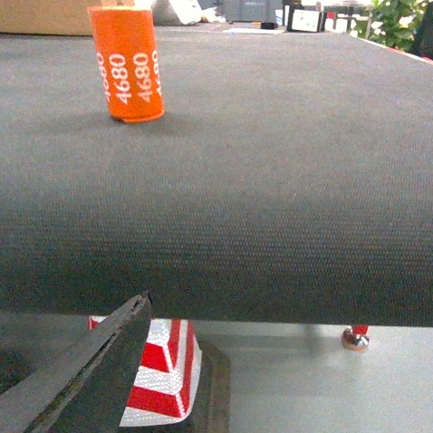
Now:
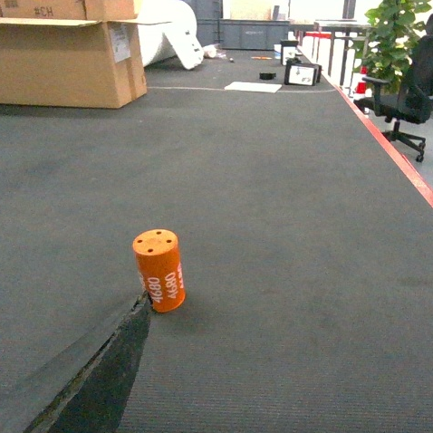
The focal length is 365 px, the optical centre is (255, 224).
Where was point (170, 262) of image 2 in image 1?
[142, 33]
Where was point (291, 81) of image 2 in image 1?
[294, 27]
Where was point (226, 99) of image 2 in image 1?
[224, 35]
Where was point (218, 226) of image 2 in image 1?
[212, 82]
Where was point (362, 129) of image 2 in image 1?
[375, 47]
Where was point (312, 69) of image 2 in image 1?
[316, 11]
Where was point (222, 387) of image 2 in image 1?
[210, 168]
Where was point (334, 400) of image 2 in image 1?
[378, 181]
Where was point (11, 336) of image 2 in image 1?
out of view
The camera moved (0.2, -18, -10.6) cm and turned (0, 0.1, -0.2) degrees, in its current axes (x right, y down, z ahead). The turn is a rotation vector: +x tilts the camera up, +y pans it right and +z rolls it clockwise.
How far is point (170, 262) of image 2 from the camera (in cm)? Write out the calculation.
Match in image 1: (142, 33)
Lens distortion: small
Corrected for the turn = (142, 33) rotated by (0, -0.1, 0.2) degrees = (142, 33)
Disparity in y = 33 - 262 = -229 px
Pixels from centre = 33 - 224 = -191 px
Depth = (focal length * move down - pixels from centre * move ahead) / disparity = (365 * (-18) - (-191) * (-10.6)) / (-229) = (-6570 - 2024.6) / (-229) = -8594.6 / (-229) = 37.5 cm
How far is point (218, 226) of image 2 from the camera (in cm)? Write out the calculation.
Match in image 1: (212, 82)
Lens distortion: small
Corrected for the turn = (212, 82) rotated by (0, -0.1, 0.2) degrees = (212, 82)
Disparity in y = 82 - 226 = -144 px
Pixels from centre = 82 - 224 = -142 px
Depth = (focal length * move down - pixels from centre * move ahead) / disparity = (365 * (-18) - (-142) * (-10.6)) / (-144) = (-6570 - 1505.2) / (-144) = -8075.2 / (-144) = 56.1 cm
